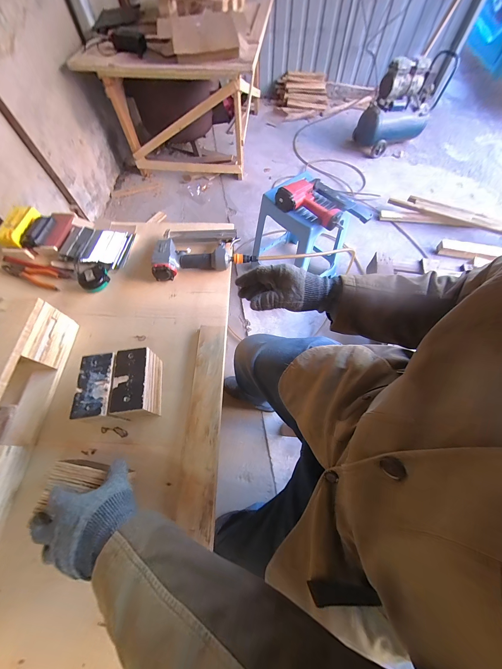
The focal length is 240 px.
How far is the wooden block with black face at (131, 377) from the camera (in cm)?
47.2
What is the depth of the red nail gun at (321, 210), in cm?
96.1
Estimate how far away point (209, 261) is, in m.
0.63
